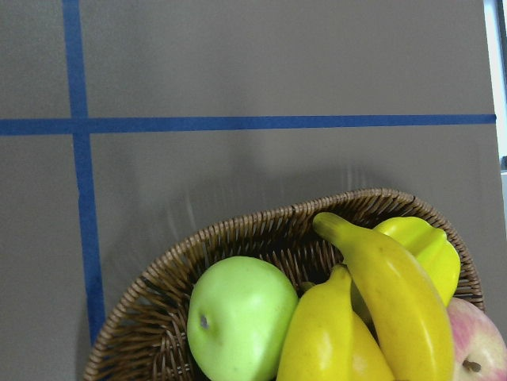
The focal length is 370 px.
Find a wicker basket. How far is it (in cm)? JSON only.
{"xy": [141, 340], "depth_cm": 22.7}
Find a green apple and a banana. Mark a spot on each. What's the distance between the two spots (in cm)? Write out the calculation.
Green apple: pixel (243, 299), depth ≈ 19.8 cm
Banana: pixel (397, 289), depth ≈ 19.8 cm
Difference in the image plane ≈ 8.3 cm
Depth difference = 19.8 - 19.8 = 0.0 cm
Total distance = √(difference in the image plane² + depth difference²) = √(8.3² + 0.0²) = 8.3 cm
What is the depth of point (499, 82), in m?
0.392
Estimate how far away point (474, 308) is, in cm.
26.6
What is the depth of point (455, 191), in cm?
36.0
